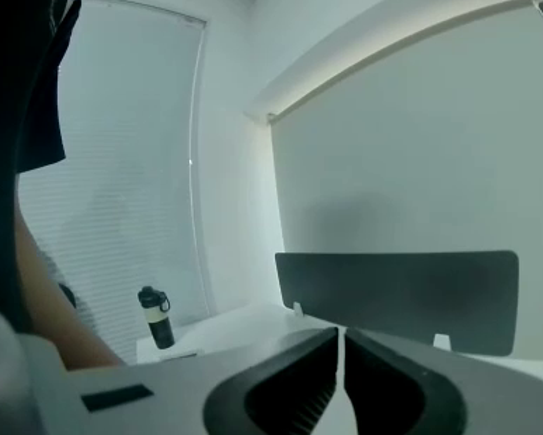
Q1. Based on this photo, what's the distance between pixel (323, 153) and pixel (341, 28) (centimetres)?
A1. ~46.7 centimetres.

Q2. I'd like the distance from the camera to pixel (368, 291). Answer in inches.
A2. ~19.7 inches.

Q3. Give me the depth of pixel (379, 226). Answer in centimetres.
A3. ~63.2 centimetres.

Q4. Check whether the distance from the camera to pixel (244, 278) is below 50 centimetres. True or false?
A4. False.

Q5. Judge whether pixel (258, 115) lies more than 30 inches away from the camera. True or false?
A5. True.

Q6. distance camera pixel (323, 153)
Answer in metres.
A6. ~0.827 metres.

